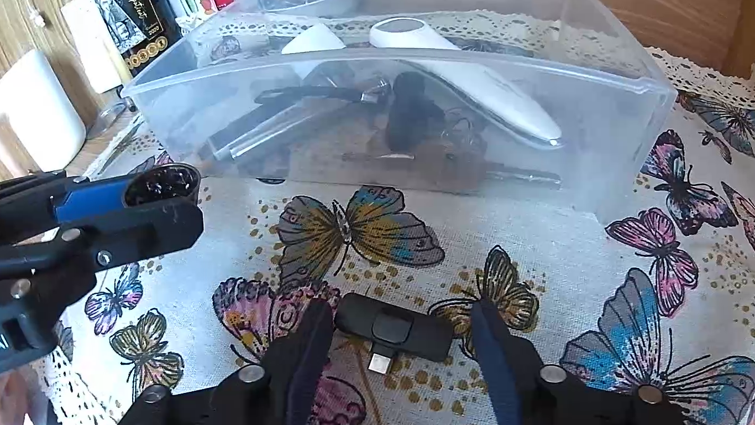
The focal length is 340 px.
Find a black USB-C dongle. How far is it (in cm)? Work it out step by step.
Pixel: (395, 327)
Opposite edges: (380, 373), (399, 306)
Span in the image = sqrt((399 - 380)**2 + (373 - 306)**2) = 70 px
True span ~ 2.5 cm
Depth = focal length * true span / span in the image = 340 * 2.5 / 70 = 12.1 cm
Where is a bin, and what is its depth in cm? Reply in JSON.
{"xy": [619, 148], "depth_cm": 11.0}
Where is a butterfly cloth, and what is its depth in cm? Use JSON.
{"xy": [685, 302], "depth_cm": 11.0}
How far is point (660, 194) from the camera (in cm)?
14.5
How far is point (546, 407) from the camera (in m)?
0.067
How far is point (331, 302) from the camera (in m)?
0.131
